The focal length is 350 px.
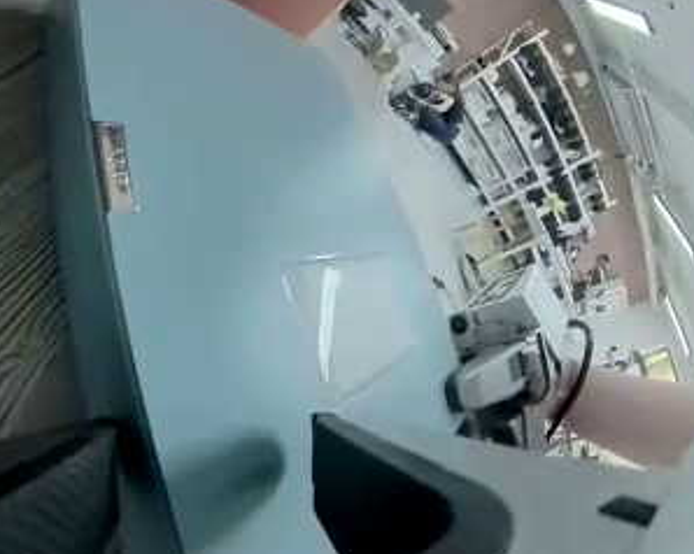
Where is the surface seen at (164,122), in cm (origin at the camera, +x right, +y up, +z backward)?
(-5.8, 5.3, -10.0)

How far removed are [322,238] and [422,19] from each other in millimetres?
2530

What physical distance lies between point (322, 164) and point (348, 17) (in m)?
3.40

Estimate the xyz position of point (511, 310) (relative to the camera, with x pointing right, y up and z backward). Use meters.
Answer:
(0.140, -0.029, -0.312)

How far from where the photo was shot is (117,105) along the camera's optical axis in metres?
0.09

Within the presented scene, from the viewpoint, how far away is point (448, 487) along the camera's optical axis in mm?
59

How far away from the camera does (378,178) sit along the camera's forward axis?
0.20 meters

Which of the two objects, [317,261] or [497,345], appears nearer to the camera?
[317,261]

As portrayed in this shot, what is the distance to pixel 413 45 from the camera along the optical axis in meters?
2.34

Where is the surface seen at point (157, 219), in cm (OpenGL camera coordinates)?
(-5.5, 1.7, -9.1)

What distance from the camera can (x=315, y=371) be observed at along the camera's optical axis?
0.408ft

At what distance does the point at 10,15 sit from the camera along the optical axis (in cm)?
10.7

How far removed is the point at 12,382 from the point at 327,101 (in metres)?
0.21

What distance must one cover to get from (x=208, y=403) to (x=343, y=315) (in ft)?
0.21

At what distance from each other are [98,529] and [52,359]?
0.249 ft

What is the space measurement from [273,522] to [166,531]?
0.114 feet

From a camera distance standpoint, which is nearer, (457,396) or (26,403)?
(26,403)

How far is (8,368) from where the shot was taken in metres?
0.09

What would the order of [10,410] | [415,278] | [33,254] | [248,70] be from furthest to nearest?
1. [415,278]
2. [248,70]
3. [33,254]
4. [10,410]

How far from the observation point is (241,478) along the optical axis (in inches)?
3.73

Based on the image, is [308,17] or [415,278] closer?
[415,278]

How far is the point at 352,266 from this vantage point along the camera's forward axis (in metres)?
0.15

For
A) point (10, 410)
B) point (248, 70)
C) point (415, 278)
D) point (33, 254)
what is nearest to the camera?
point (10, 410)
